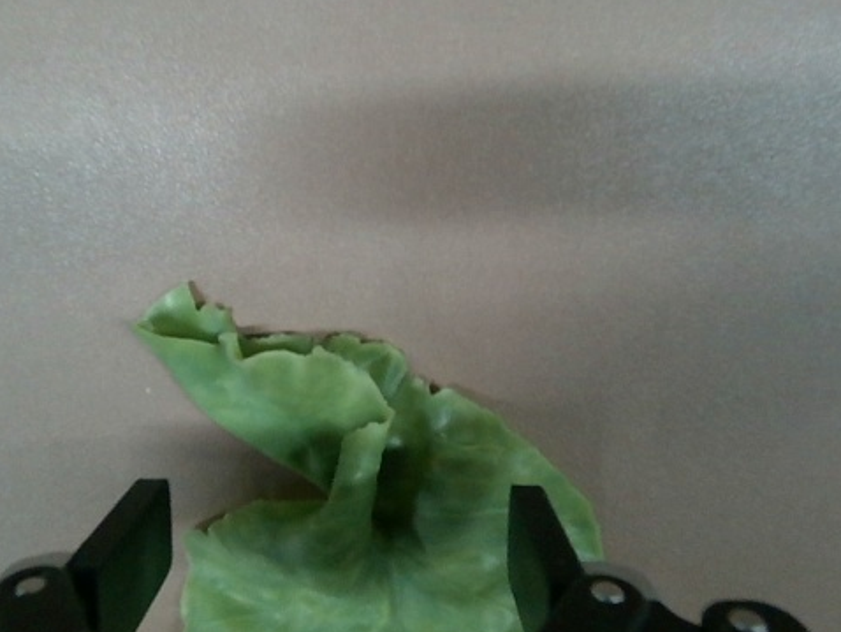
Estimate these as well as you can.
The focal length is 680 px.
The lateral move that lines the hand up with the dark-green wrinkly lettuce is 0.7cm to the right.
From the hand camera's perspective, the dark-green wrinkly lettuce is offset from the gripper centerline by 1.5cm down.
